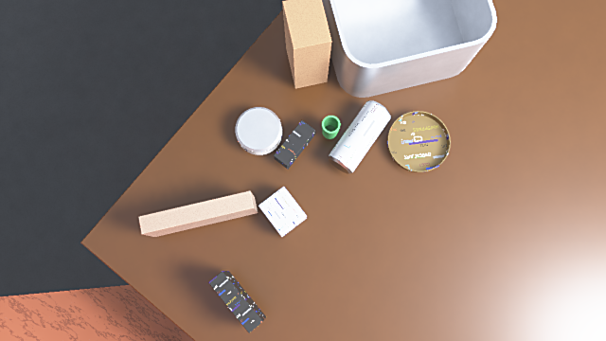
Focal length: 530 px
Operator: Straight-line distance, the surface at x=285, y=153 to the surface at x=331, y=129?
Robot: Roughly 10.4 cm
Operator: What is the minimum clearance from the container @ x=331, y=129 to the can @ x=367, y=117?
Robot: Roughly 1.1 cm
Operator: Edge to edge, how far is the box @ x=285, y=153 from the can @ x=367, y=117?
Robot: Roughly 4.5 cm
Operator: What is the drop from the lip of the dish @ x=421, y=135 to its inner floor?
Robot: Roughly 1.4 cm
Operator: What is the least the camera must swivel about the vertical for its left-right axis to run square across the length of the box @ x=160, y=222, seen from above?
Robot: Roughly 78 deg
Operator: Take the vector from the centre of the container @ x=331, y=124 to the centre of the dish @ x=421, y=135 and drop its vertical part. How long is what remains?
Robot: Roughly 16.6 cm
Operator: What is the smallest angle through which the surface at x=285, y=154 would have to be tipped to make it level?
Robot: Roughly 0 deg
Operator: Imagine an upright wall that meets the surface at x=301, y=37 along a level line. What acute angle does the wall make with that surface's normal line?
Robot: Roughly 0 deg
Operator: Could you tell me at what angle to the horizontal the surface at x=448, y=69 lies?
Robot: Roughly 90 deg
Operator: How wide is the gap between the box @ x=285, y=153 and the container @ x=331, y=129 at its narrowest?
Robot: Roughly 1.2 cm
